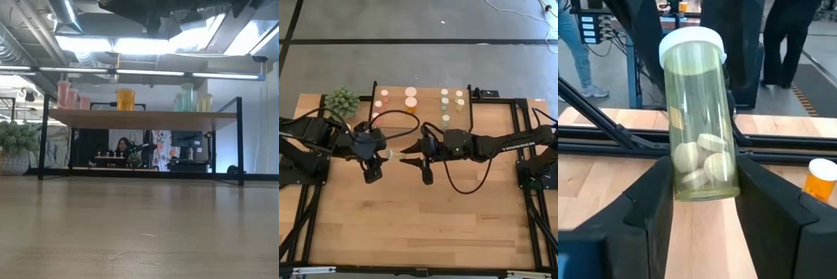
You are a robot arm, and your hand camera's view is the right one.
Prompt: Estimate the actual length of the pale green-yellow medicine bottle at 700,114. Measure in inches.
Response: 2.6 in

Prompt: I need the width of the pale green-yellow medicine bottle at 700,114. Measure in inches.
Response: 0.9 in

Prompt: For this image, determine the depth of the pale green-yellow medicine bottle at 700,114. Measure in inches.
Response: 3.9 in

